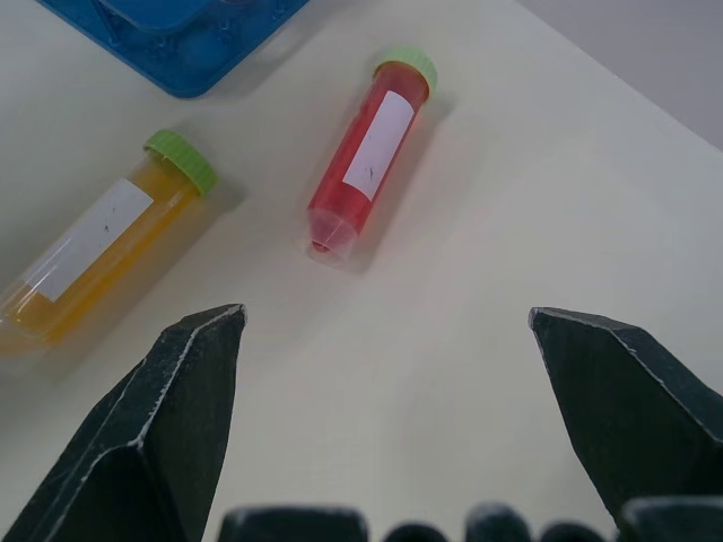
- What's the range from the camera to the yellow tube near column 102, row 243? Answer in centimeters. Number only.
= 18.9
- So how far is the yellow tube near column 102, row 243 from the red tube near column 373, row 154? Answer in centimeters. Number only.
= 13.1
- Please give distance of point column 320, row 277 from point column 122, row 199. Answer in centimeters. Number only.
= 9.6
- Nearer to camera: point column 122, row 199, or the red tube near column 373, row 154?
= point column 122, row 199
